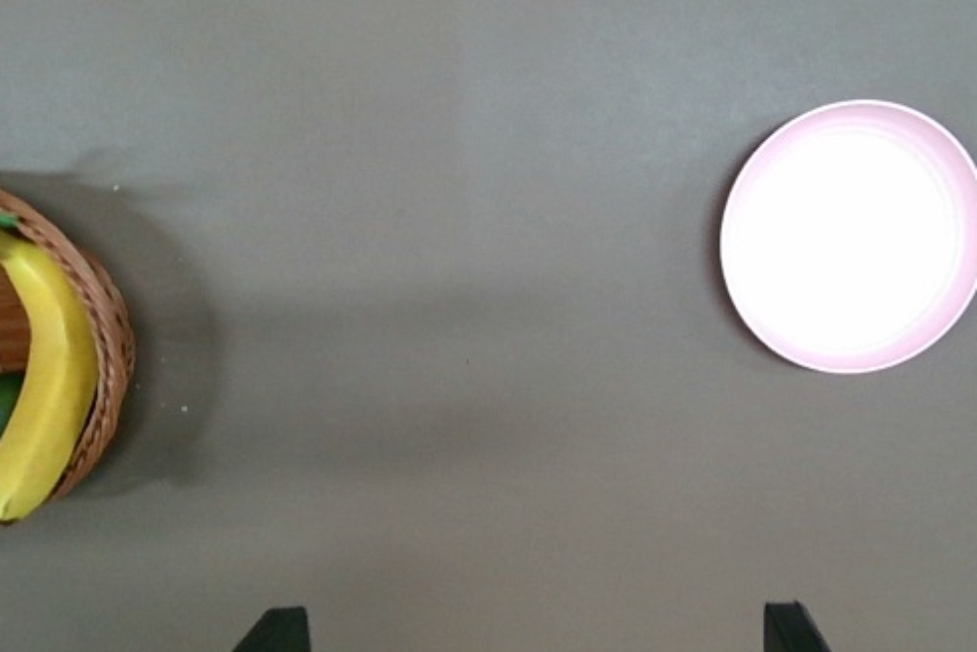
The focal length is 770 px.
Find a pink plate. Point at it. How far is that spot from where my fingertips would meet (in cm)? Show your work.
Where the fingertips would meet: pixel (538, 618), depth: about 16.4 cm
Pink plate: pixel (856, 224), depth: about 57.3 cm
Ahead = object depth - fingertip depth = 57.3 - 16.4 = 40.9 cm
Right of the fingertips: about 20.9 cm
Down from the fingertips: about -14.4 cm
Distance = sqrt(ahead^2 + right^2 + down^2) = sqrt(40.9^2 + 20.9^2 + (-14.4)^2) = 48.1 cm
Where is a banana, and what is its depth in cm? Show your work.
Location: (58, 389)
Edges: (26, 242), (43, 499)
Size in the image = sqrt((43 - 26)^2 + (499 - 242)^2) = 258 px
Physical size: about 17.0 cm
Distance = focal length * physical size / size in the image = 770 * 17.0 / 258 = 50.7 cm
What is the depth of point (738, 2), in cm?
54.7
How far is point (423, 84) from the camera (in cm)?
55.3
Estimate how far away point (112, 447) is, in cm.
59.6
